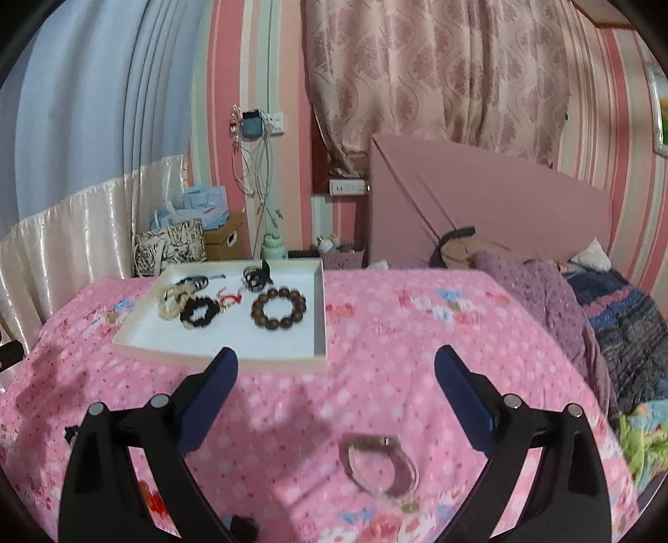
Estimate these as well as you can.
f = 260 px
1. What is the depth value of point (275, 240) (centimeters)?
106.1 cm
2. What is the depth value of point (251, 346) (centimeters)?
33.8 cm
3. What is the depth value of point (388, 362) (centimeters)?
31.4 cm
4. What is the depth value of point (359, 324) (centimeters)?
37.9 cm
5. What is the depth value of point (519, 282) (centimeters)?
72.8 cm
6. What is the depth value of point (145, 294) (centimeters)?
37.5 cm
